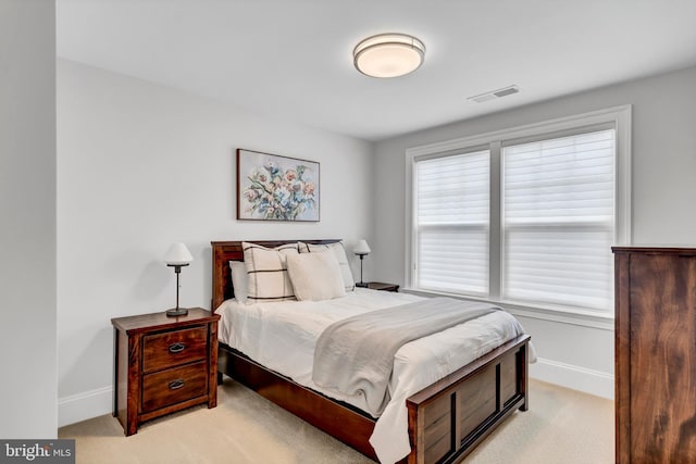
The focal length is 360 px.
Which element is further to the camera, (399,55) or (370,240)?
(370,240)

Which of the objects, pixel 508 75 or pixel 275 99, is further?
pixel 275 99

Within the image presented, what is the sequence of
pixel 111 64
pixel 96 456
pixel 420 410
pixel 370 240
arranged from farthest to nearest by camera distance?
pixel 370 240
pixel 111 64
pixel 96 456
pixel 420 410

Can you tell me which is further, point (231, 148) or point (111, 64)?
point (231, 148)

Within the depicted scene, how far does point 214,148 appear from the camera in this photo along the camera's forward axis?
322 cm

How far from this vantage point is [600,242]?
298cm

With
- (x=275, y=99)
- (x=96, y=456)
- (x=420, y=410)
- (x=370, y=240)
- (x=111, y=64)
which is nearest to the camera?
(x=420, y=410)

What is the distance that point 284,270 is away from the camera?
3156 millimetres

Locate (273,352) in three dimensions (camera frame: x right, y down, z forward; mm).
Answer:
(-517, 838, 2510)

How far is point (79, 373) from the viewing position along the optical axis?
254 cm

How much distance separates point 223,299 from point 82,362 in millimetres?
1054

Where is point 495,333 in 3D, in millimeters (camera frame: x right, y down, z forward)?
(977, 670, 2396)

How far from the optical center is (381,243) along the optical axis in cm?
466

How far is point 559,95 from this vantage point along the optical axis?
3.08 meters

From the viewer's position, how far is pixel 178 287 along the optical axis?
293 cm

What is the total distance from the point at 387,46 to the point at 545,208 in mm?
2107

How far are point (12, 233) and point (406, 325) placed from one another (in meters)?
1.84

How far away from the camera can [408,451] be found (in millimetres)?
1678

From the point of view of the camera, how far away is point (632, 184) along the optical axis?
2799 mm

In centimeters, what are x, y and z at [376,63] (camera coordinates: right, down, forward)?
(18, -107, 229)

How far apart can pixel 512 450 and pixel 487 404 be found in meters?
0.27

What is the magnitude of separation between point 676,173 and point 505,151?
1303 mm

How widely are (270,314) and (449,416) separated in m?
1.38
